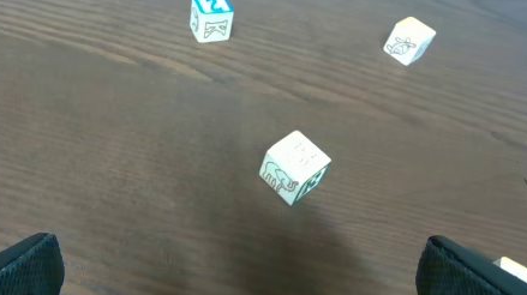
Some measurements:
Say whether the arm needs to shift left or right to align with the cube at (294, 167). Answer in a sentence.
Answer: To grasp the cube at (294, 167), the jaws have to slide right.
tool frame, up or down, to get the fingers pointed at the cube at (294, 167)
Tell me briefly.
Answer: It's down.
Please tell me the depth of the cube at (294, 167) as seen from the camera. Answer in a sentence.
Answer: From the viewpoint of this photo, the cube at (294, 167) is 0.234 meters away.
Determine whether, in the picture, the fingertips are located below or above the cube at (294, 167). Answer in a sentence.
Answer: In the picture, the fingertips are below the cube at (294, 167).
